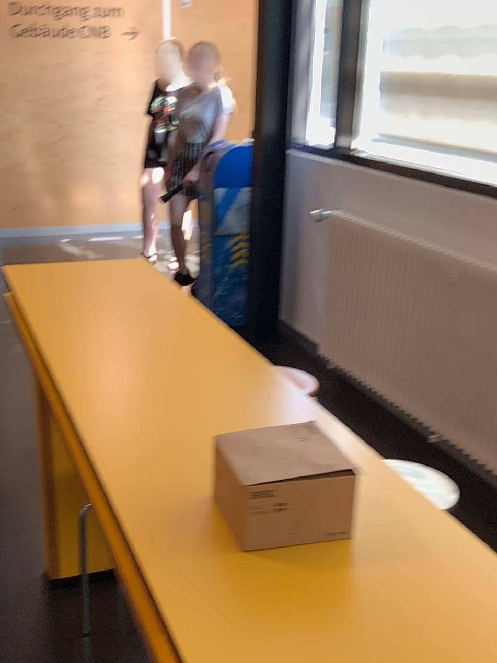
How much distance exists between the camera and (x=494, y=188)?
10.5 feet

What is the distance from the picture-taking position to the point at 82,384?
5.86 feet

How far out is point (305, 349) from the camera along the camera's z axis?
14.7ft

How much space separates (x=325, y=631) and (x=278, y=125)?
3789mm

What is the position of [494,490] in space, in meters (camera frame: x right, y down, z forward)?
(0.95, 0.62, 3.27)

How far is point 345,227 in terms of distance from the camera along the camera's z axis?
4079 millimetres

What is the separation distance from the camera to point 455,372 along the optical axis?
3.36m

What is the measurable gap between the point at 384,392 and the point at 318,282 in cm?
84

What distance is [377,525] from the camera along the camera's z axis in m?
1.27

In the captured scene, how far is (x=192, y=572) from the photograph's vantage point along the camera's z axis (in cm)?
113

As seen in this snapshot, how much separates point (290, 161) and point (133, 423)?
3.31m

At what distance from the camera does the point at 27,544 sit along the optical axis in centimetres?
277

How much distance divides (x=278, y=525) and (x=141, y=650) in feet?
4.08

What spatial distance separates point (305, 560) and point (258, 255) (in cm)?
367

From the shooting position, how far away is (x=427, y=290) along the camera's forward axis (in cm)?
348

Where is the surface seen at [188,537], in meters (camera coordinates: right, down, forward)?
(-0.09, 0.30, 1.21)

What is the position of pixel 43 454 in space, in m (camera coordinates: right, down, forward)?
(-0.63, 0.38, 2.52)
